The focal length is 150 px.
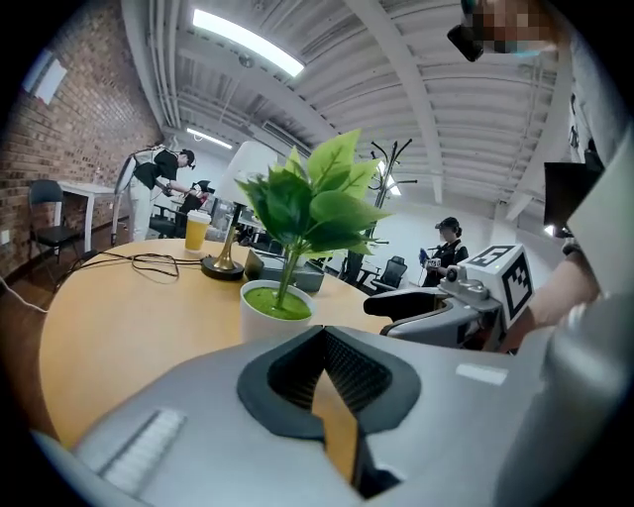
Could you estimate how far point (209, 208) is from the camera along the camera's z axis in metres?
4.421

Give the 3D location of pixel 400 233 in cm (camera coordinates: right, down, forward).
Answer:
(206.4, -49.5, 357.3)

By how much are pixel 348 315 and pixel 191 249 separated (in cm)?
59.3

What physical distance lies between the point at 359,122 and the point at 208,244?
2.843 meters

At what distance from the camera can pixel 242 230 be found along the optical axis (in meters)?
3.770

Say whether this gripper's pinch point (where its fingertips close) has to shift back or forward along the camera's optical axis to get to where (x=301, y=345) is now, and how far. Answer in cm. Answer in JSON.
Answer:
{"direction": "back", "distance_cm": 2.9}

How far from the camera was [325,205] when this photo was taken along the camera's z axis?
0.150 metres

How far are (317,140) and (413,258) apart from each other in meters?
3.576

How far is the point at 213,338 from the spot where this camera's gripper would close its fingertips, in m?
0.207

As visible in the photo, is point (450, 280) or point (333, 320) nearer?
point (450, 280)

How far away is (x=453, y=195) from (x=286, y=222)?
4.338 metres

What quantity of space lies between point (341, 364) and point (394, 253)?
13.152 feet

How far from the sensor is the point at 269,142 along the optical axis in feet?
9.427

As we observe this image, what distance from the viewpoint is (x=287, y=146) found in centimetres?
287.5

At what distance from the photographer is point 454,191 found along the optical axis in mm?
2668

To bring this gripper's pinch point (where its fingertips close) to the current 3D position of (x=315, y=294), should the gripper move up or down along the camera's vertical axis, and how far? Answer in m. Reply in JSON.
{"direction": "down", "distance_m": 0.098}

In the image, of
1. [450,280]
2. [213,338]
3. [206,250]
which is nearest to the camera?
[450,280]

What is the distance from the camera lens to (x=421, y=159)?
2.292 m

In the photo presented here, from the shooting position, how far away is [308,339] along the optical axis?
3.30 inches

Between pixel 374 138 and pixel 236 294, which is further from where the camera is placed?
pixel 374 138

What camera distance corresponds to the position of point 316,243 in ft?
0.589

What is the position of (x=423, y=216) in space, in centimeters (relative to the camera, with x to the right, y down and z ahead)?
(254.7, -89.3, 323.4)

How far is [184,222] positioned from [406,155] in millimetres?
3874

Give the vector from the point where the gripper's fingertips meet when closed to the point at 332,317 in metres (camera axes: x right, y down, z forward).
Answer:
(0.026, 0.128, 0.288)

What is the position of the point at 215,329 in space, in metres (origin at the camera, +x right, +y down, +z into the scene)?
(-0.176, 0.129, 0.205)

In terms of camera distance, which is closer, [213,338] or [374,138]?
[213,338]

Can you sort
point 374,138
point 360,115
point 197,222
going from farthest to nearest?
point 374,138 > point 360,115 > point 197,222
